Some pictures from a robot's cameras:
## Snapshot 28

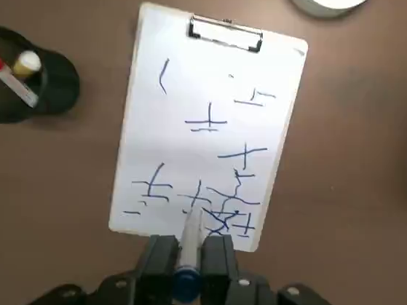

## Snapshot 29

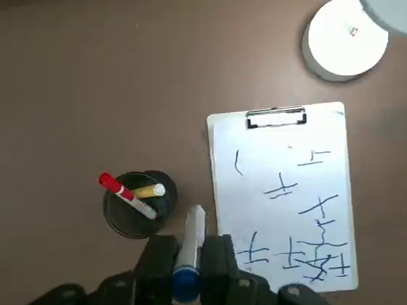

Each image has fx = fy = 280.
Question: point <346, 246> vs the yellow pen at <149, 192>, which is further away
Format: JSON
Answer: {"answer": "point <346, 246>"}

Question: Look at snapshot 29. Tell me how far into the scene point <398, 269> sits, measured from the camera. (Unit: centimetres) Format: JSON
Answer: {"answer_cm": 44.8}

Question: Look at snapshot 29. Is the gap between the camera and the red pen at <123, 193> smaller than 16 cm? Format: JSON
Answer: {"answer": false}

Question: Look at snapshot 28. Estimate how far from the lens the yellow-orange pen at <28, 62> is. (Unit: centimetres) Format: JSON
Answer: {"answer_cm": 25.5}

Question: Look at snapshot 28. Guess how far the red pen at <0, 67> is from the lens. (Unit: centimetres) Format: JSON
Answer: {"answer_cm": 29.3}

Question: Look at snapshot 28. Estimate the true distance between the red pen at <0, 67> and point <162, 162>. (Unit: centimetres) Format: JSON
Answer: {"answer_cm": 20.7}

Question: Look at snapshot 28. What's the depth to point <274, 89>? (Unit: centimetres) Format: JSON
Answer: {"answer_cm": 38.2}

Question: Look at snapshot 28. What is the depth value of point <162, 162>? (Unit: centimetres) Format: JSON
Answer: {"answer_cm": 39.3}

